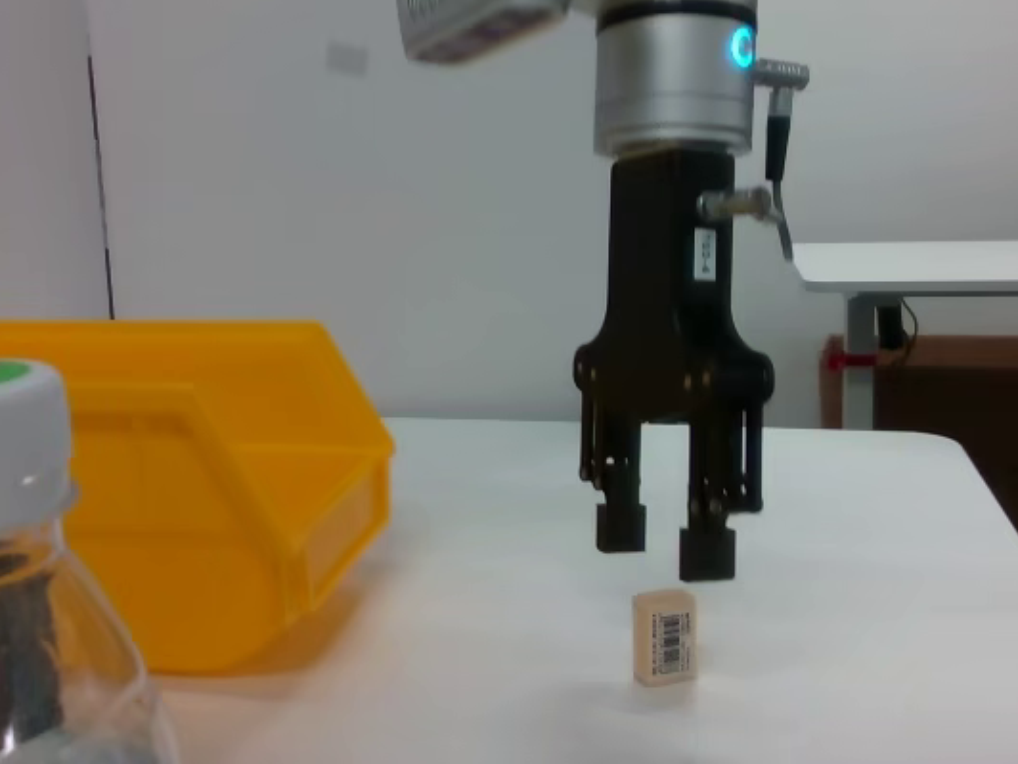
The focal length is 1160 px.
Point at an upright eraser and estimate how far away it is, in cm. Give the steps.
Pixel: (664, 634)
Opposite edges: (663, 590), (663, 684)
Apparent size = 684 − 590 = 94 px
Physical size ≈ 3.6 cm
Depth = focal length × physical size / apparent size = 1160 × 3.6 / 94 = 44.4 cm
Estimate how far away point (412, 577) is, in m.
0.543
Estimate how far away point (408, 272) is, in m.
0.842
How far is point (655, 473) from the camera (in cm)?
67.7
